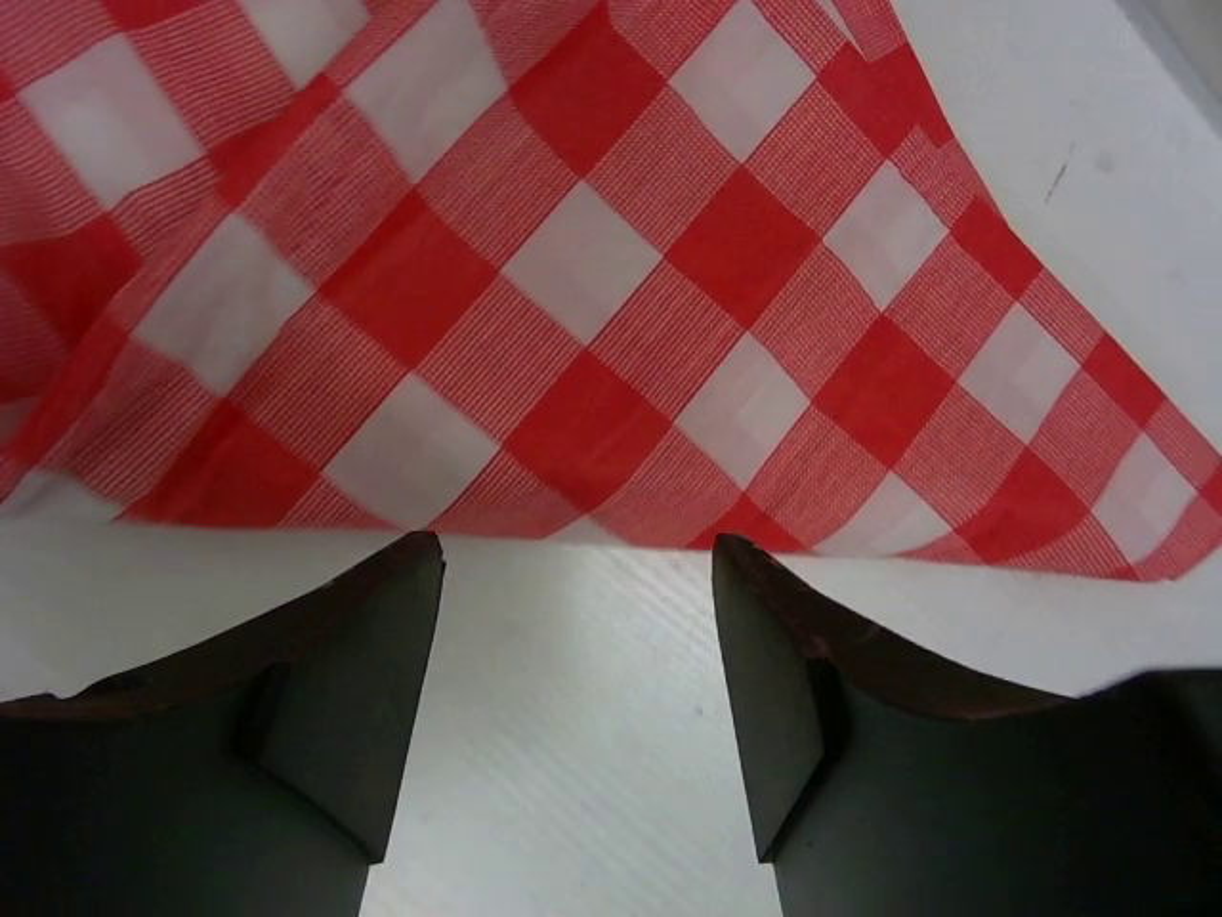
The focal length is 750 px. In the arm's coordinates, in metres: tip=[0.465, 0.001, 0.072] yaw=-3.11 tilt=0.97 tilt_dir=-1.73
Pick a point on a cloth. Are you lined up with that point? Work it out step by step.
Cloth: pixel (638, 272)
Spot straight below the gripper: (547, 542)
Error right in the image ≈ 0.021 m
Error up in the image ≈ 0.067 m
Image right, in the arm's axes = (cos(yaw), sin(yaw)) = (cos(-3.11), sin(-3.11)) = (-1.000, -0.032)
Image up, in the arm's axes = (-sin(yaw), cos(yaw)) = (0.032, -1.000)
Move = error right × image right + error up × image up = 0.021 × (-1.000, -0.032) + 0.067 × (0.032, -1.000) = (-0.019, -0.068) m
New position = tip + move = (0.465, 0.001) + (-0.019, -0.068) = (0.446, -0.067) m
Length of the move = √((-0.019)² + (-0.068)²) = 0.071 m
Lined up (within 0.02 m)? 0.071 ≥ 0.02, so no
